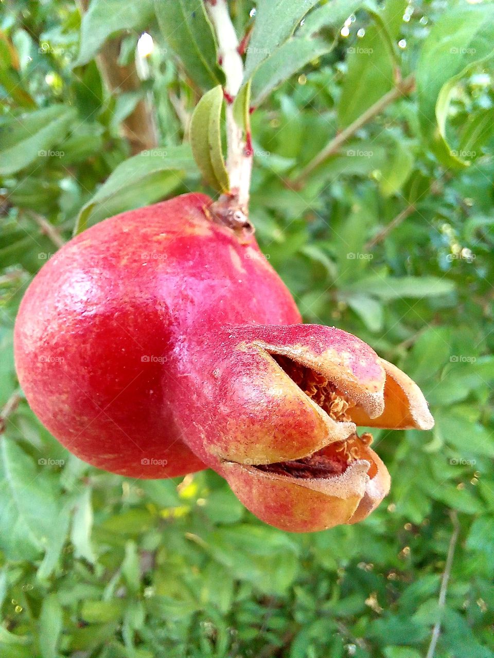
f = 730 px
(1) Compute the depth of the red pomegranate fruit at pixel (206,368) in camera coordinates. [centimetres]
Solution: roughly 14.1cm
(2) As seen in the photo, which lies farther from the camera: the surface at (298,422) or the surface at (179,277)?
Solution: the surface at (179,277)
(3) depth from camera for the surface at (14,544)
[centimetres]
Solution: roughly 20.7cm
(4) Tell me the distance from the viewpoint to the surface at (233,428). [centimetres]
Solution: roughly 13.1cm
